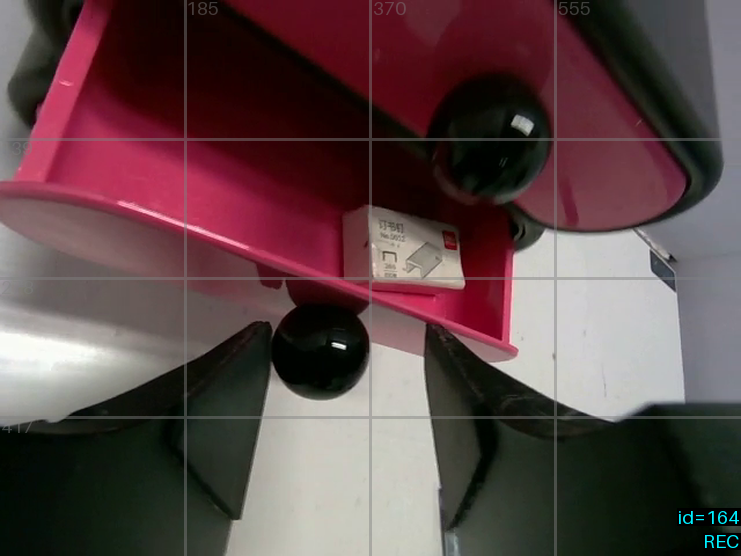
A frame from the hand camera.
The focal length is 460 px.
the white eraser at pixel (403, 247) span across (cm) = 3
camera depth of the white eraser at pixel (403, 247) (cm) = 18
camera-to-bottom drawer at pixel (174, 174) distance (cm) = 14
